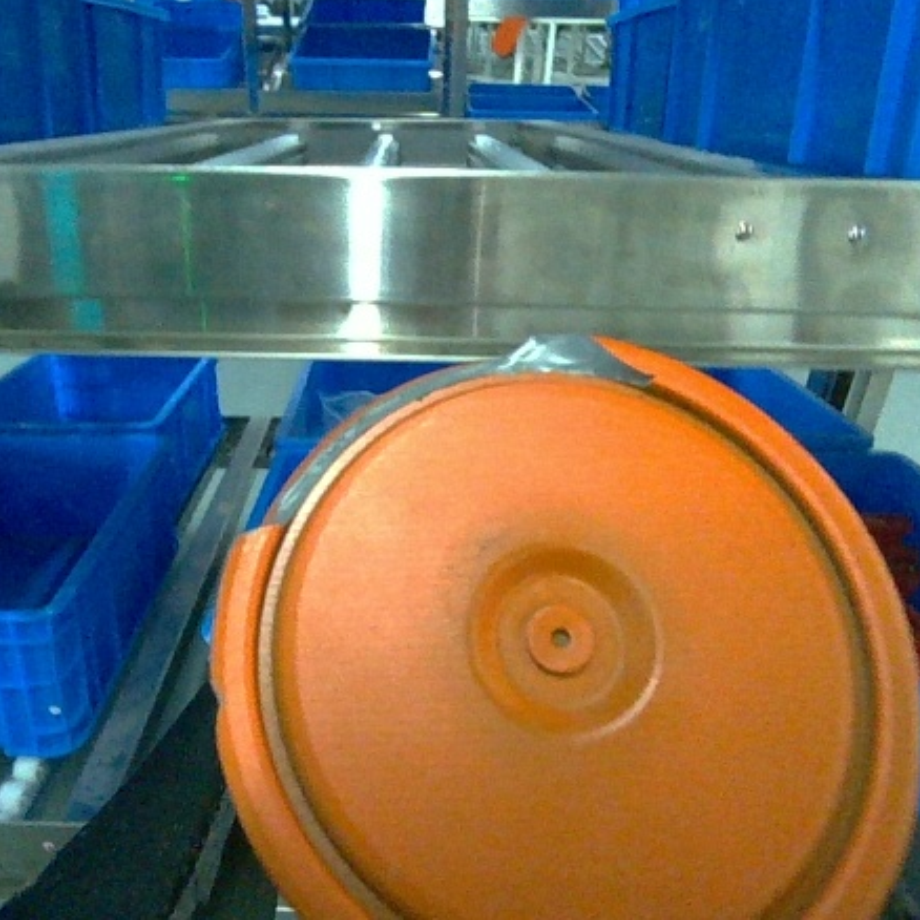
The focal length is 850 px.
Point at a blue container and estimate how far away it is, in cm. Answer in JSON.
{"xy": [32, 626], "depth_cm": 71.8}
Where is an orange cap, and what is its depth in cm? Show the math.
Pixel: (563, 656)
Endpoints: (219, 631), (906, 631)
Size in the image = 906 - 219 = 687 px
Physical size: about 5.3 cm
Depth = focal length * physical size / size in the image = 850 * 5.3 / 687 = 6.6 cm
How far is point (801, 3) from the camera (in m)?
0.53
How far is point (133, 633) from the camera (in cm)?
95.4
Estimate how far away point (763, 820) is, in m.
0.06
